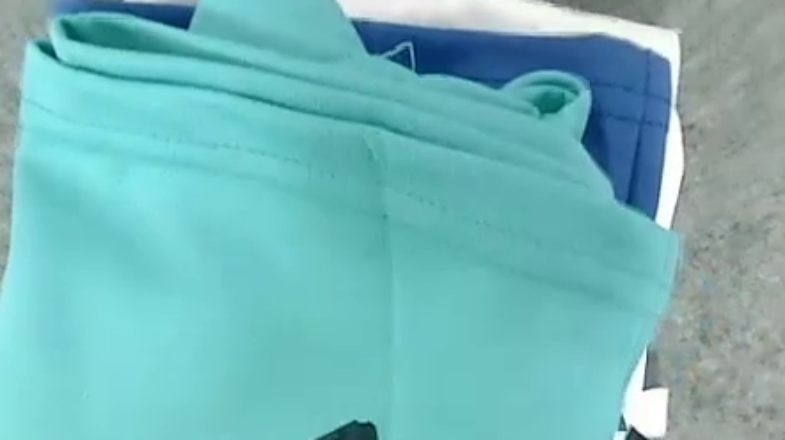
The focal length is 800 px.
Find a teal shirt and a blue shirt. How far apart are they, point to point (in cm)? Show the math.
Teal shirt: pixel (297, 353), depth ~ 17.1 cm
Blue shirt: pixel (633, 105), depth ~ 18.1 cm
Offset across the image ~ 9.3 cm
Depth offset = 18.1 - 17.1 = 1.0 cm
Distance = sqrt(offset across the image**2 + depth offset**2) = sqrt(9.3**2 + 1.0**2) = 9.4 cm
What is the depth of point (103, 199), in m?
0.167
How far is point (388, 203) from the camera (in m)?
0.163
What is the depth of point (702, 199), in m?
0.230
